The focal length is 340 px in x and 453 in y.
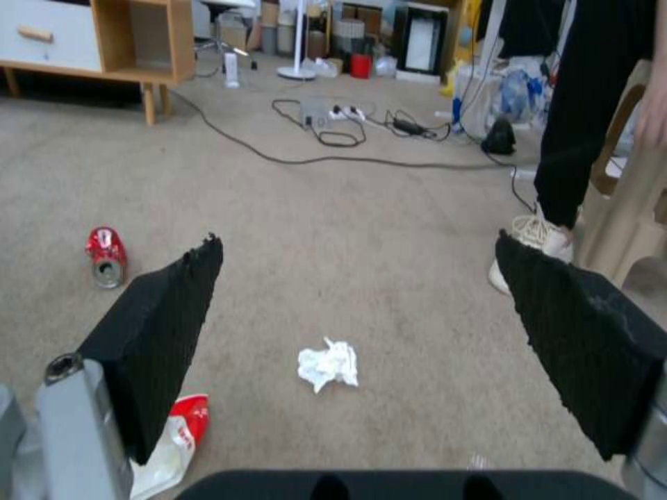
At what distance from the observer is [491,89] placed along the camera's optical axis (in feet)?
6.269

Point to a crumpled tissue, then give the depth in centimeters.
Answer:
[328,362], 60.2 centimeters

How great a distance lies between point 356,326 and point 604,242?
0.745 m

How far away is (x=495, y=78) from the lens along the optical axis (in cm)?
190.4

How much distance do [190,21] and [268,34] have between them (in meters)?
2.333

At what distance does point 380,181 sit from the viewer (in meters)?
1.317

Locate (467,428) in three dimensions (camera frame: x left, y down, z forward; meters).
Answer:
(-0.219, 0.221, 0.555)

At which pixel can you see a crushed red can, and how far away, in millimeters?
(105,255), 693 millimeters

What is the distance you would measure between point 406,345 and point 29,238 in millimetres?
894

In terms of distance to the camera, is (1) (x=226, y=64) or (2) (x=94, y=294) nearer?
(2) (x=94, y=294)

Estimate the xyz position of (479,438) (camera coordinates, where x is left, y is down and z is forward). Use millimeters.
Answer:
(-233, 228, 542)

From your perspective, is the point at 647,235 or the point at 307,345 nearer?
the point at 307,345

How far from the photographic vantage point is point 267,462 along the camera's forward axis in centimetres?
47.9

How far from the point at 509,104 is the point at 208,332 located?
234.8 cm

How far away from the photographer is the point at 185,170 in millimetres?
1199

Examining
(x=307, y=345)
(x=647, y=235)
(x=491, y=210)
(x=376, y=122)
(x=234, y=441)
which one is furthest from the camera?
(x=376, y=122)

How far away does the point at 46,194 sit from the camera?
95.8cm

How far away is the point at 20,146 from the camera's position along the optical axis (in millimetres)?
1186

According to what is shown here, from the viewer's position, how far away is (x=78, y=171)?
1.091m
